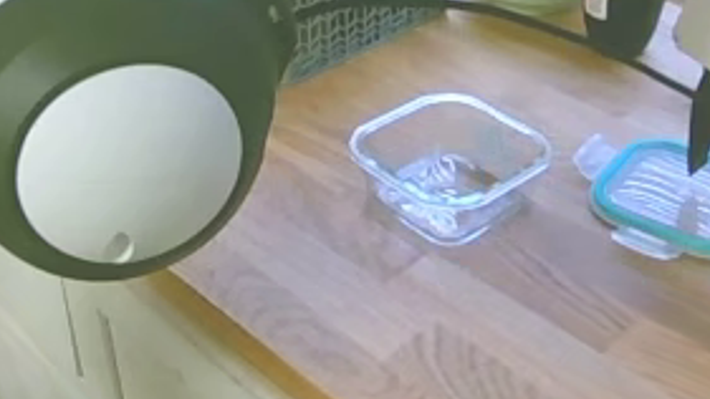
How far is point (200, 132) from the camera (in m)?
0.300
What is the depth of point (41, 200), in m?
0.286
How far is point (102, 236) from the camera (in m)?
0.297
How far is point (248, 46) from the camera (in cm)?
31.4
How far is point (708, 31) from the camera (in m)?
0.693
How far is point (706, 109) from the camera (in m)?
0.727
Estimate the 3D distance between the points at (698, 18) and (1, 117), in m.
0.532
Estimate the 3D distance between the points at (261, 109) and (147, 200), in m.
0.048
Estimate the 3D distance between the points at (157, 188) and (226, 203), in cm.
3.2
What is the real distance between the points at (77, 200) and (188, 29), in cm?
6.0
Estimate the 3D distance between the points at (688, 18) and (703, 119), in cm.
8.2
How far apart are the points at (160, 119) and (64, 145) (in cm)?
2.8
